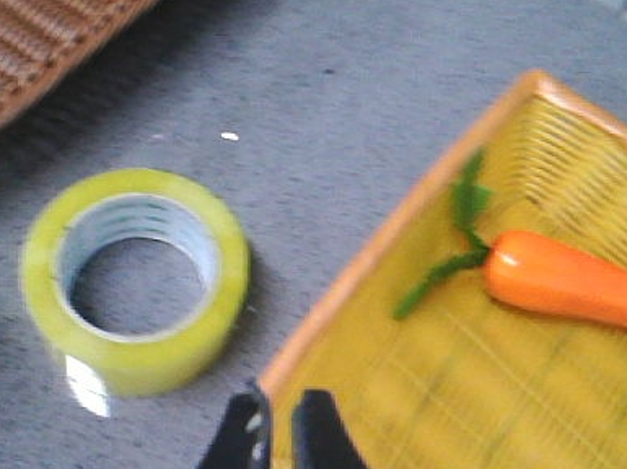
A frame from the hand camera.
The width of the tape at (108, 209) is 111 millimetres.
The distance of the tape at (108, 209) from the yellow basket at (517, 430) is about 244 millimetres.
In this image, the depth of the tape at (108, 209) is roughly 414 millimetres.
